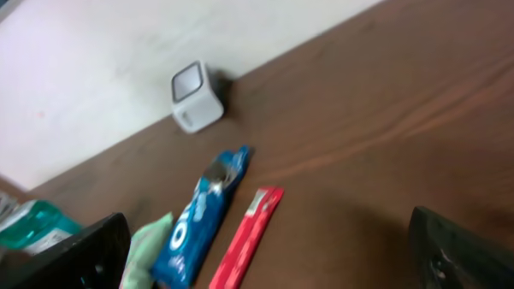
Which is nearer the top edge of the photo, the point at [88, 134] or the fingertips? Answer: the point at [88, 134]
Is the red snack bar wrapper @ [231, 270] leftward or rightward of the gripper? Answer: left
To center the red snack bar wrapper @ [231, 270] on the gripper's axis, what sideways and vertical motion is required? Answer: 31mm to the left and 152mm down
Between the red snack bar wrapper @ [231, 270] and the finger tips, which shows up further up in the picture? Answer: the finger tips
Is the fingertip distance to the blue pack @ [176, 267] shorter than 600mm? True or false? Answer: true
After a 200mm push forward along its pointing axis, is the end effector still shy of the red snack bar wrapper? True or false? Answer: false
